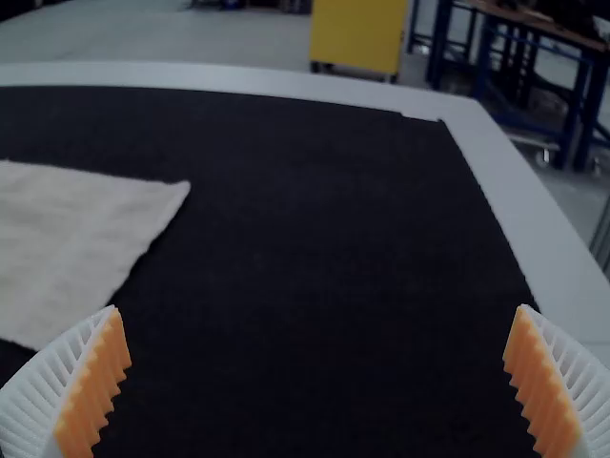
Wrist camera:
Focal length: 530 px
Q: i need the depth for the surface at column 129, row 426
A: About 28.8 centimetres
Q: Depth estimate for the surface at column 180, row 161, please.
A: About 63.5 centimetres
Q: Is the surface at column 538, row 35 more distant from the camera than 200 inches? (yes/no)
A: No
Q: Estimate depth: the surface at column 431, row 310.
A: About 43.4 centimetres
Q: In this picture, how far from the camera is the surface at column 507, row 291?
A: About 47.2 centimetres
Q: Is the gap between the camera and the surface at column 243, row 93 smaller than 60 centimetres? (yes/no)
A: No
